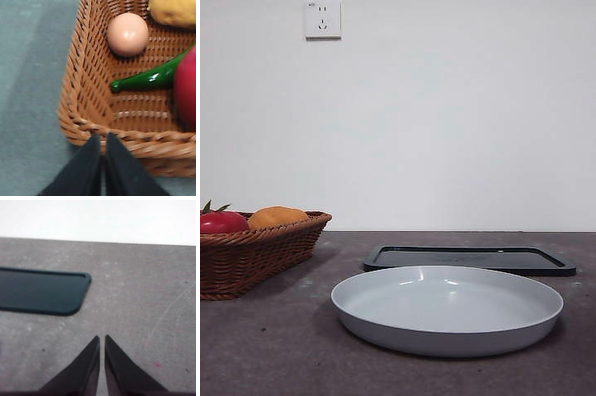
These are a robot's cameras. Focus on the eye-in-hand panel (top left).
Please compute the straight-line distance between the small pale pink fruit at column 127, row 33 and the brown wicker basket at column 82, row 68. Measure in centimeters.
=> Roughly 9.2 centimeters
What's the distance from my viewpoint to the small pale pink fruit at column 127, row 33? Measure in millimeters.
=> Roughly 339 millimeters
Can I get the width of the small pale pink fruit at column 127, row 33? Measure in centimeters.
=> Roughly 4.3 centimeters
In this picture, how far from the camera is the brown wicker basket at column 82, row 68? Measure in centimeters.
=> Roughly 26.3 centimeters
